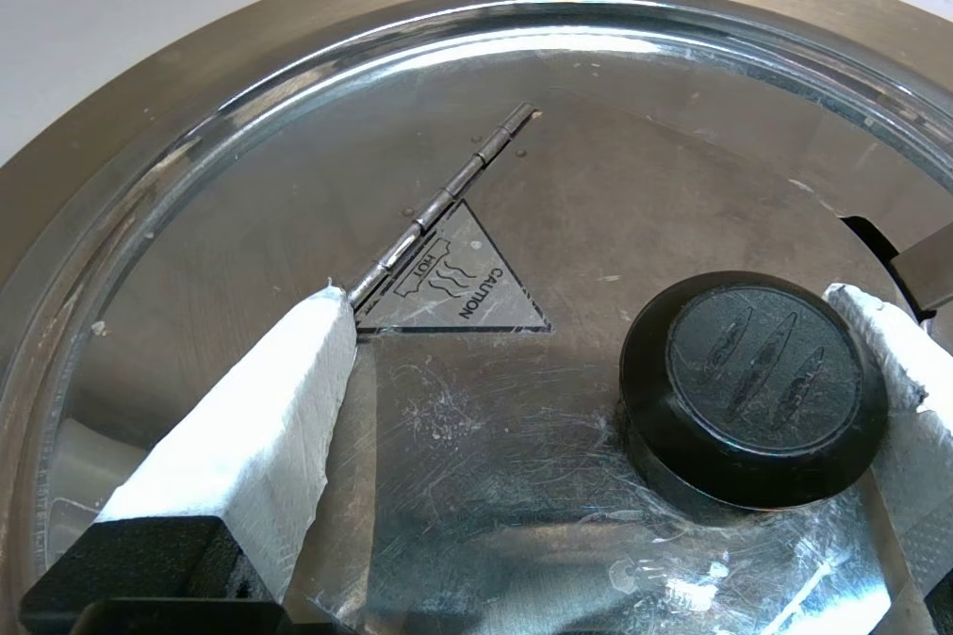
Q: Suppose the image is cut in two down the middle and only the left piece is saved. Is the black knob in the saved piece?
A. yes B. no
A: B.
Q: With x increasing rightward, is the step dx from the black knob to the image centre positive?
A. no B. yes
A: A.
